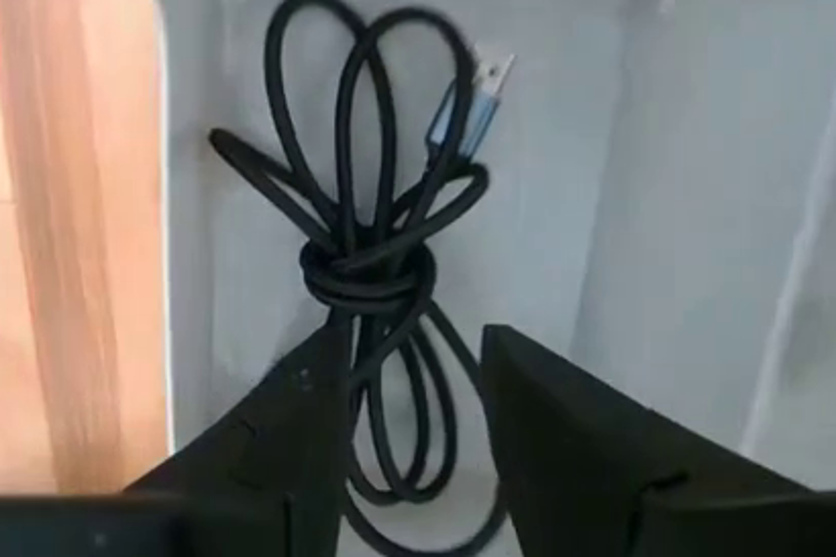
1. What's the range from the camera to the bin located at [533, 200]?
21.8 cm
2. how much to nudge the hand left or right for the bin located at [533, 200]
4.9 cm to the right
